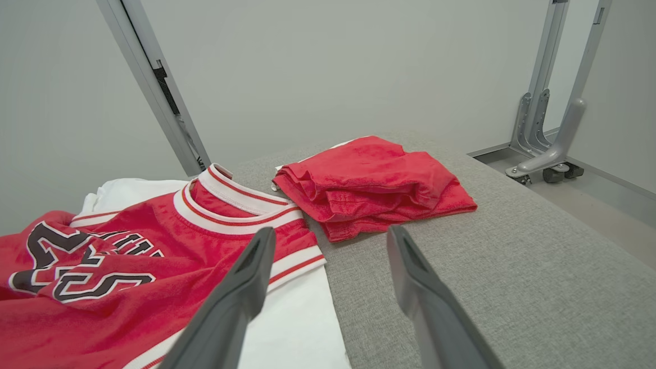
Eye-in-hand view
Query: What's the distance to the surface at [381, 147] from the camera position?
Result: Roughly 13.0 in from the viewpoint.
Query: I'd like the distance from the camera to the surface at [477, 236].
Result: Approximately 9.4 in.
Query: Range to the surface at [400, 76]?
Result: About 27.6 in from the camera.
